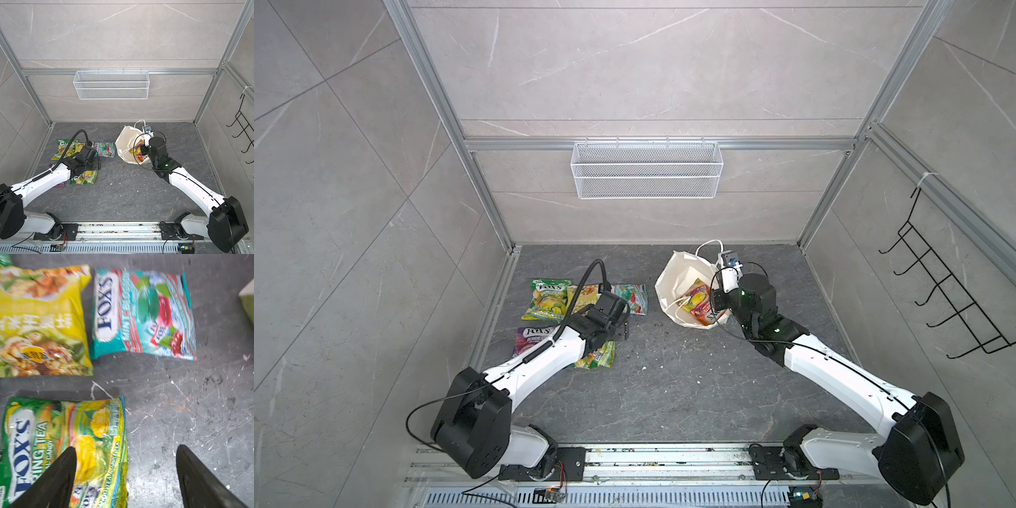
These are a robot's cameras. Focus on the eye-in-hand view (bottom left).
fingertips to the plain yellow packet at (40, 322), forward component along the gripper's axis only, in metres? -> 0.109 metres
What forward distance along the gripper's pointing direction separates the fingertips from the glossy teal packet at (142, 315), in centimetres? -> 13.8 centimetres
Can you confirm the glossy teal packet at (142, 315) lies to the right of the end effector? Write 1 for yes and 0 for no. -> 1
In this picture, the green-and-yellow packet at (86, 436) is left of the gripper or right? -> Left
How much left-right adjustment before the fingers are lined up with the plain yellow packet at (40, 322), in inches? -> Left: 3.8 inches
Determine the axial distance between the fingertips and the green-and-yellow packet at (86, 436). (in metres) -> 0.053 metres
